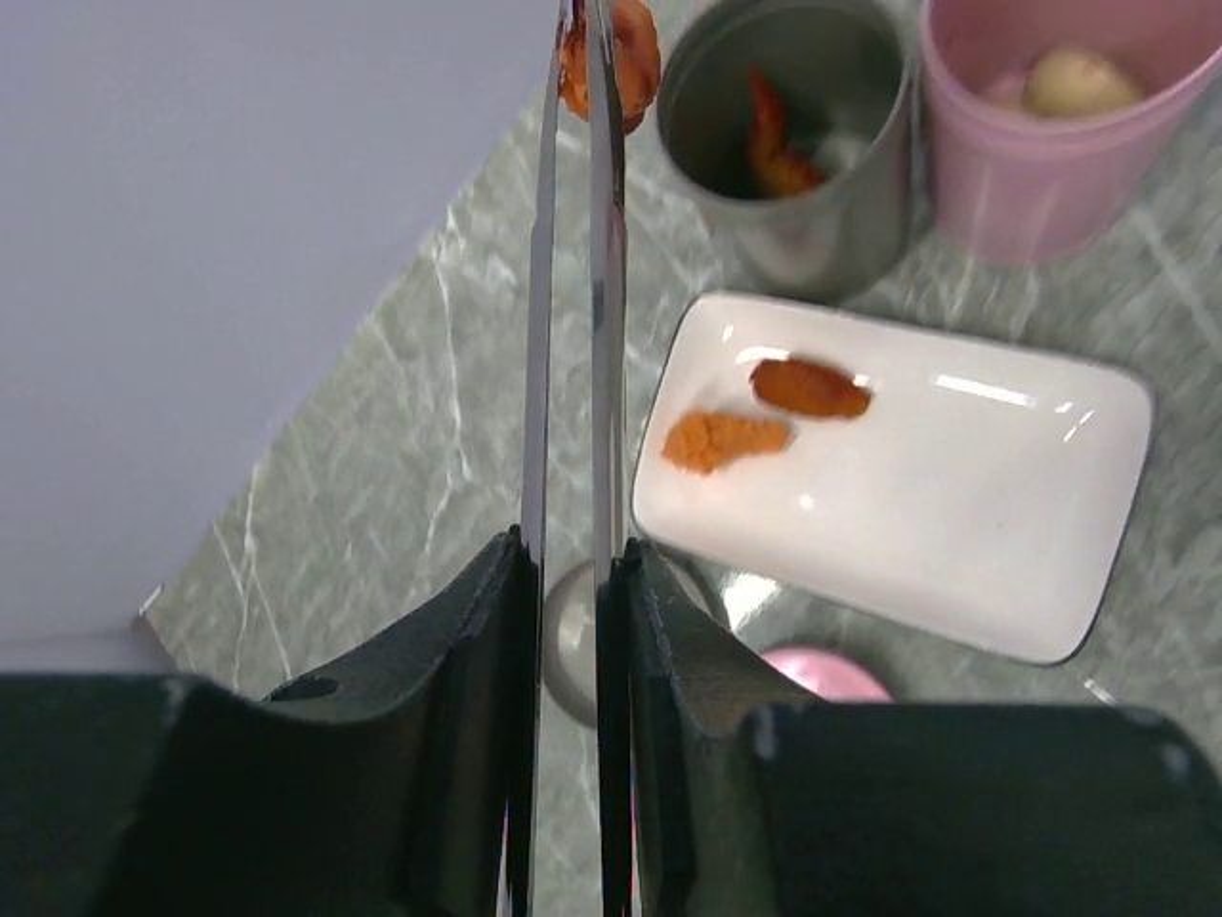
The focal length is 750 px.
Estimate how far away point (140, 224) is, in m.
0.42
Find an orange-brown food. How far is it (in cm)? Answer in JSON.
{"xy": [707, 440], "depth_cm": 42.5}
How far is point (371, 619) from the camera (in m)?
0.56
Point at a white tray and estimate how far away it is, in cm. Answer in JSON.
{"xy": [961, 514], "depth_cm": 40.4}
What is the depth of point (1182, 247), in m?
0.38
